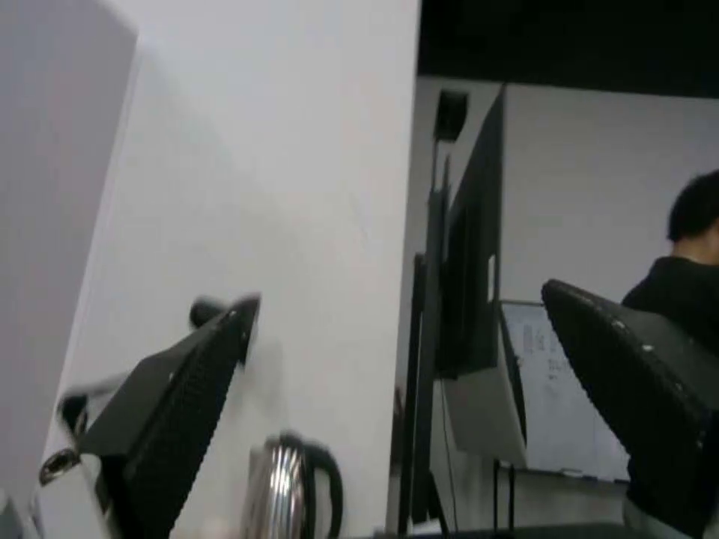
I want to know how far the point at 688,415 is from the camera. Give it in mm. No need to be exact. 71 mm.
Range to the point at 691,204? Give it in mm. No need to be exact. 1015 mm.
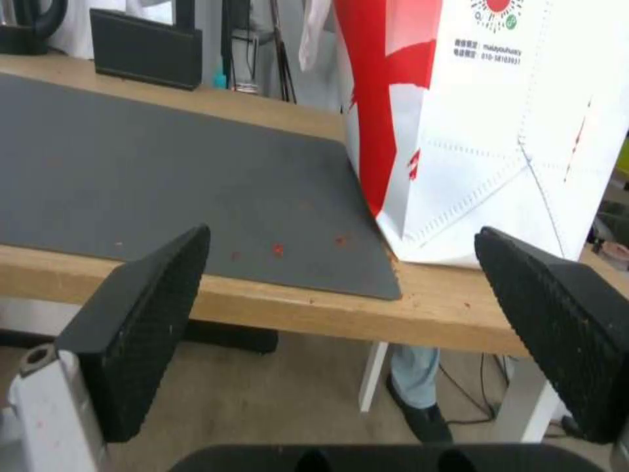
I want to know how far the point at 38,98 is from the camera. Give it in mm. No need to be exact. 481 mm.
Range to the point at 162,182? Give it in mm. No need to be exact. 353 mm.
